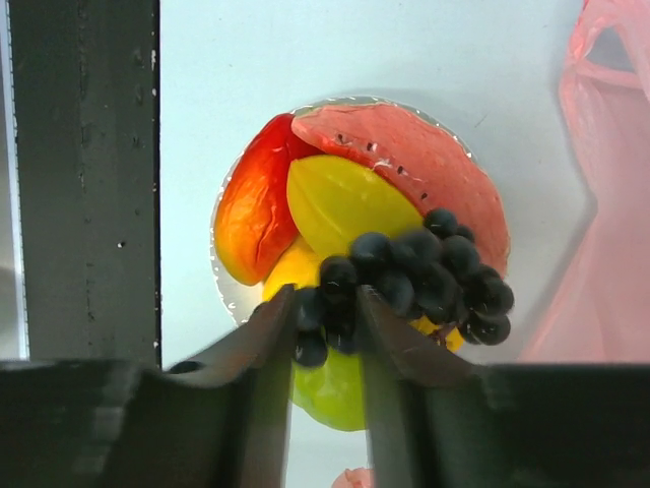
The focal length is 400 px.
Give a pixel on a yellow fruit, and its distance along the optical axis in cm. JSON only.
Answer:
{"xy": [344, 203], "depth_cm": 21.3}

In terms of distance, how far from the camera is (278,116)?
0.246 meters

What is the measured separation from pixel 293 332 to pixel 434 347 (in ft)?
0.164

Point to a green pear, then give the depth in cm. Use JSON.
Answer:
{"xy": [330, 391], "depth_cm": 18.9}

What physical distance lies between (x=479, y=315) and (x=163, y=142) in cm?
27.9

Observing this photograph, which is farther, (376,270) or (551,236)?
(551,236)

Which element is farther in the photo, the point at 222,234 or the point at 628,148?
the point at 628,148

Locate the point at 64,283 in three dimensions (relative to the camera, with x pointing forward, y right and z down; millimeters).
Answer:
(343, -232, 32)

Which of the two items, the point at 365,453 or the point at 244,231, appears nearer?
the point at 244,231

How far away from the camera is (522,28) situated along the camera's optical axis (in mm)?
292

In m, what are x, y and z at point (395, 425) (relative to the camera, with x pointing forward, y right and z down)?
(0.064, 0.011, 0.029)

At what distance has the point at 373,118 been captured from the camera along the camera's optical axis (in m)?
0.237

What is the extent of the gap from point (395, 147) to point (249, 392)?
198 mm

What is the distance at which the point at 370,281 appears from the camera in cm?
15.8

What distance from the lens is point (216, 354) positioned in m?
0.084

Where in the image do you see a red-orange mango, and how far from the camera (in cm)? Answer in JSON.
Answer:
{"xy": [254, 219], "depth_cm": 24.4}

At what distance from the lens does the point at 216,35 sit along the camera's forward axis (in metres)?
0.311

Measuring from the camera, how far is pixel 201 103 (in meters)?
0.318

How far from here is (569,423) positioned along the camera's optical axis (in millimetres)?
31

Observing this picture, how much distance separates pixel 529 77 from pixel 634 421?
1.071 ft
